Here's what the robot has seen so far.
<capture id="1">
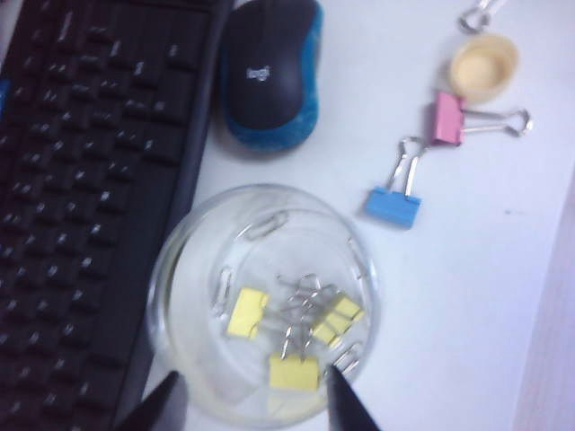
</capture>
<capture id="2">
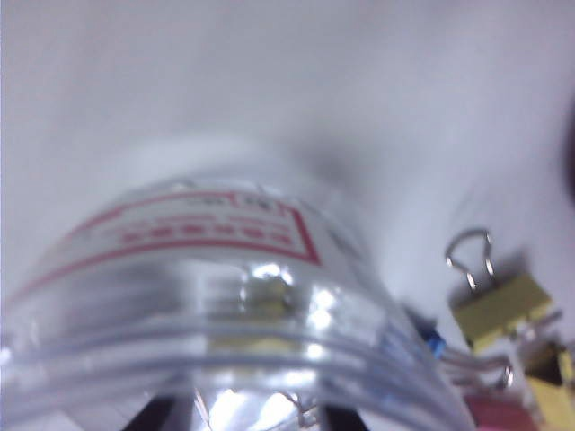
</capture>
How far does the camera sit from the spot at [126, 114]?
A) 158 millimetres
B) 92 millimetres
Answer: B) 92 millimetres
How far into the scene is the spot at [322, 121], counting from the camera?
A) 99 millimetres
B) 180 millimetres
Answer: A) 99 millimetres
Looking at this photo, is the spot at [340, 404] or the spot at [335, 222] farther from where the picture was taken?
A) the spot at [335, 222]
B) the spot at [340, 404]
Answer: A) the spot at [335, 222]
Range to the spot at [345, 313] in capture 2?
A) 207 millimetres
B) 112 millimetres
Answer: B) 112 millimetres
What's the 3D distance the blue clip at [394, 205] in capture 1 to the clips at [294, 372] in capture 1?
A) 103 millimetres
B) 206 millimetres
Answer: A) 103 millimetres
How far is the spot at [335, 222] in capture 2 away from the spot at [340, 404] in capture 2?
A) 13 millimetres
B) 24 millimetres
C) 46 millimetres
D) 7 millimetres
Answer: C) 46 millimetres
